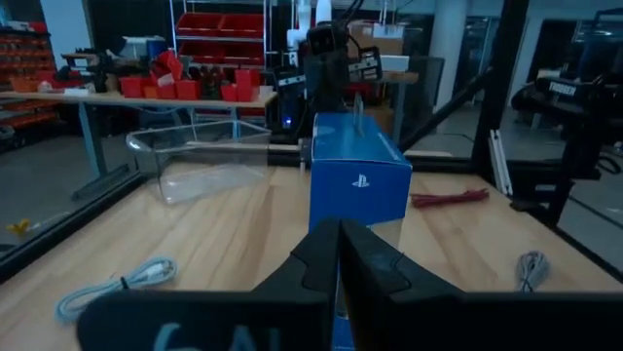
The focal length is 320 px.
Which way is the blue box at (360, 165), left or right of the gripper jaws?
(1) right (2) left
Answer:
(1)
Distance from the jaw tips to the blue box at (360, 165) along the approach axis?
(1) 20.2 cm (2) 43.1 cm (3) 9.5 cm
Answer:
(3)
